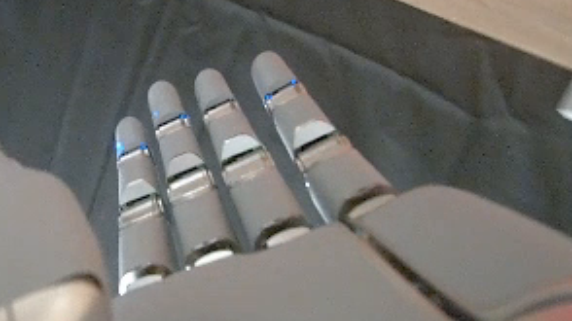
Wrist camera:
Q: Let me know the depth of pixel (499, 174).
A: approximately 23.1 in
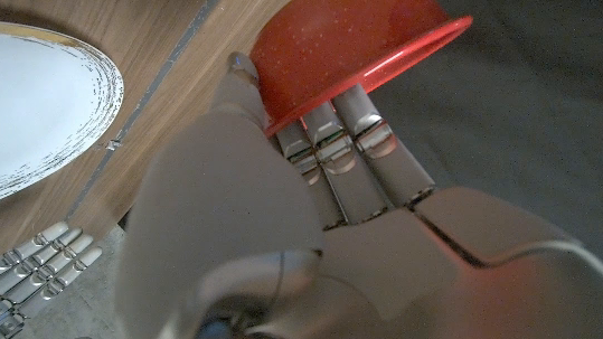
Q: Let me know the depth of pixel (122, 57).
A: approximately 10.7 in
